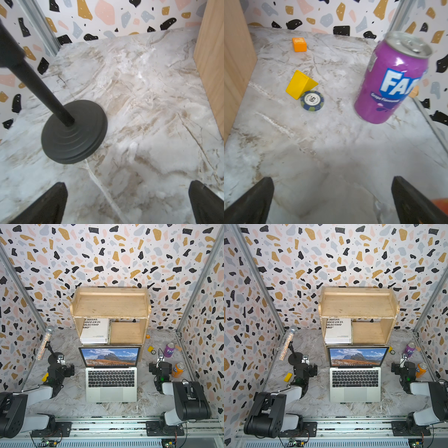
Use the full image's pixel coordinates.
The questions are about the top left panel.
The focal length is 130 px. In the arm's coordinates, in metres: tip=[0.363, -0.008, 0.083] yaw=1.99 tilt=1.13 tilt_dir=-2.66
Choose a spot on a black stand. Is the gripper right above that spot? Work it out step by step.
Black stand: pixel (75, 132)
Going straight down, the gripper lands at: (137, 200)
Offset right in the image ≈ -0.095 m
Offset up in the image ≈ 0.086 m
Image right, in the arm's axes = (cos(yaw), sin(yaw)) = (cos(1.99), sin(1.99)) = (-0.407, 0.913)
Image up, in the arm's axes = (-sin(yaw), cos(yaw)) = (-0.913, -0.407)
Move = offset right × image right + offset up × image up = -0.095 × (-0.407, 0.913) + 0.086 × (-0.913, -0.407) = (-0.040, -0.122) m
Target = tip + move = (0.363, -0.008) + (-0.040, -0.122) = (0.323, -0.130) m
Distance to move = √((-0.040)² + (-0.122)²) = 0.128 m
Lined up (within 0.02 m)? 0.128 ≥ 0.02, so no
